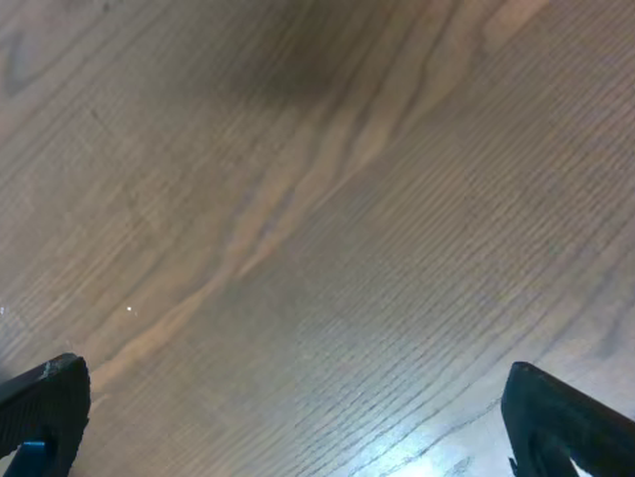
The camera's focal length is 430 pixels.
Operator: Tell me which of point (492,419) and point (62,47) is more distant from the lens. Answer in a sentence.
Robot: That's point (62,47).
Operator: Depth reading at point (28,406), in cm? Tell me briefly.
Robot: 7.5 centimetres from the camera.
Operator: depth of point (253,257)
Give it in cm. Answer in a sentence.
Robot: The depth is 30.2 centimetres.
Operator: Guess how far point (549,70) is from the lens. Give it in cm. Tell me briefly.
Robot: 26.6 centimetres or so.
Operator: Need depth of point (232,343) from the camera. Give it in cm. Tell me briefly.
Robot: 30.5 centimetres from the camera.
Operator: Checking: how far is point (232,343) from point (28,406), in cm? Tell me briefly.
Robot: Best guess: 23.4 centimetres.
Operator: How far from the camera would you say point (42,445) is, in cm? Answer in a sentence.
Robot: It's about 8.0 centimetres away.
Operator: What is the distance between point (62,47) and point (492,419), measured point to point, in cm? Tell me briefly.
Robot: Approximately 42.1 centimetres.
